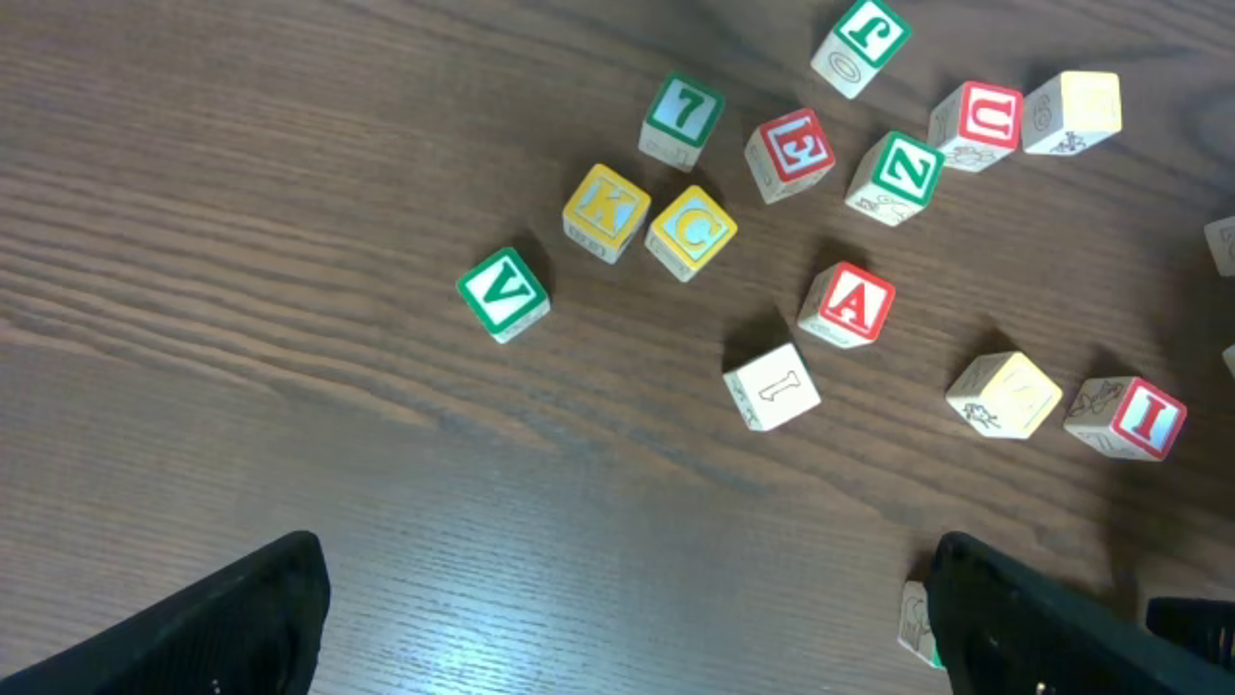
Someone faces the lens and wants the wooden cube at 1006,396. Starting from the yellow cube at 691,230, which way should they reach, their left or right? left
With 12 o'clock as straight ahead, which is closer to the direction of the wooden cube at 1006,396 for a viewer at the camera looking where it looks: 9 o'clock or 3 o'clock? 3 o'clock
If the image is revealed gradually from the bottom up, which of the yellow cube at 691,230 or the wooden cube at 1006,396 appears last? the yellow cube
